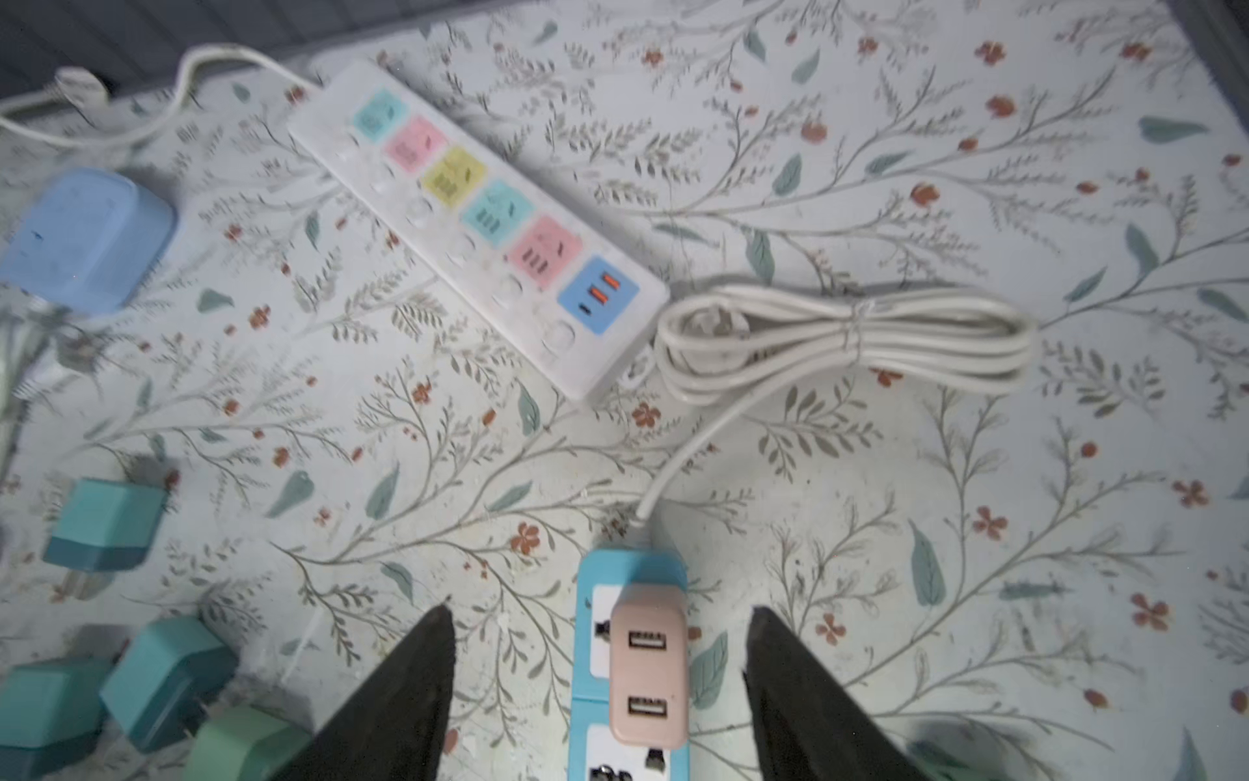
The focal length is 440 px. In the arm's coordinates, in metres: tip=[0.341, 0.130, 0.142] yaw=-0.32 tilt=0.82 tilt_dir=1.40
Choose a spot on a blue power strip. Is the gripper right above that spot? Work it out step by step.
Blue power strip: at (613, 567)
Spot straight below the gripper: (624, 599)
Offset right in the picture ~ -0.009 m
Offset up in the picture ~ 0.008 m
Picture right, in the arm's axes = (cos(yaw), sin(yaw)) = (cos(-0.32), sin(-0.32)) = (0.949, -0.315)
Picture up, in the arm's axes = (-sin(yaw), cos(yaw)) = (0.315, 0.949)
Move = offset right * picture right + offset up * picture up = -0.009 * (0.949, -0.315) + 0.008 * (0.315, 0.949) = (-0.006, 0.010) m
New position = tip + move = (0.341, 0.130) + (-0.006, 0.010) = (0.335, 0.140) m
Length of the move = sqrt((-0.006)**2 + 0.010**2) = 0.012 m
Lined up (within 0.02 m)? 0.012 < 0.02, so yes
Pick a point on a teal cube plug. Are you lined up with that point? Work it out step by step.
Teal cube plug: at (106, 527)
Spot straight below the gripper: (624, 599)
Offset right in the picture ~ -0.301 m
Offset up in the picture ~ 0.028 m
Picture right, in the arm's axes = (cos(yaw), sin(yaw)) = (cos(-0.32), sin(-0.32)) = (0.949, -0.315)
Picture up, in the arm's axes = (-sin(yaw), cos(yaw)) = (0.315, 0.949)
Move = offset right * picture right + offset up * picture up = -0.301 * (0.949, -0.315) + 0.028 * (0.315, 0.949) = (-0.277, 0.121) m
New position = tip + move = (0.341, 0.130) + (-0.277, 0.121) = (0.064, 0.251) m
Length of the move = sqrt((-0.277)**2 + 0.121**2) = 0.302 m
Lined up (within 0.02 m)? 0.302 >= 0.02, so no
